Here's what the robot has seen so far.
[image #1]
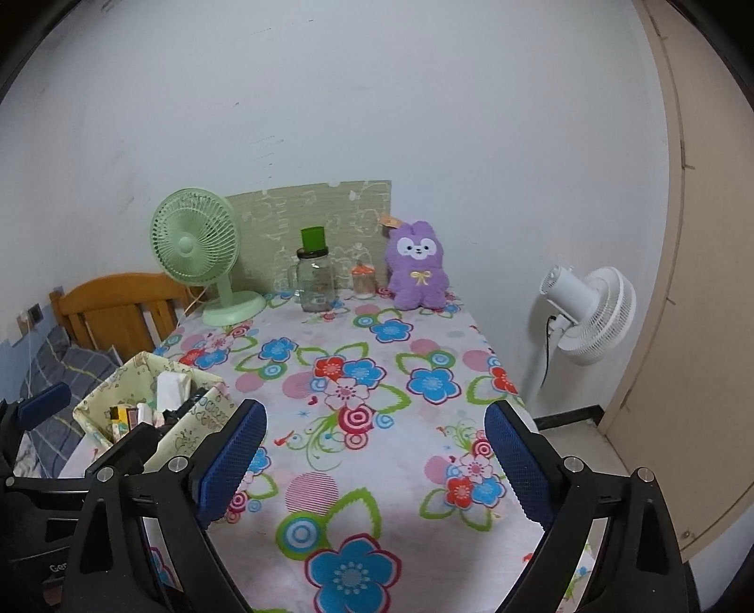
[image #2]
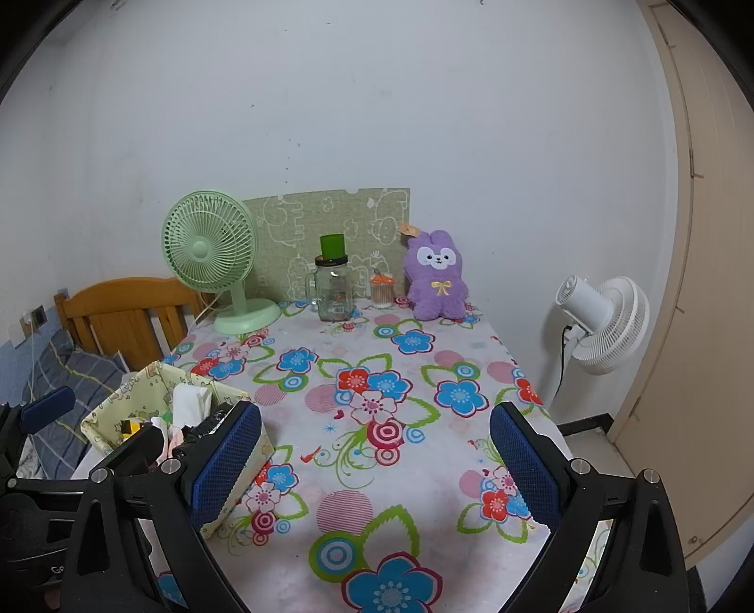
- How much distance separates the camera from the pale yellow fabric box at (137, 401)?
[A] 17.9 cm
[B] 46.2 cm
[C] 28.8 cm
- C
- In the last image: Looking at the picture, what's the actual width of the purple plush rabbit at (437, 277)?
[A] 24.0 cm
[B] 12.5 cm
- B
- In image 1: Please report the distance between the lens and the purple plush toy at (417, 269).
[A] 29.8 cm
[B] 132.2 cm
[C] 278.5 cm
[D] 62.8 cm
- D
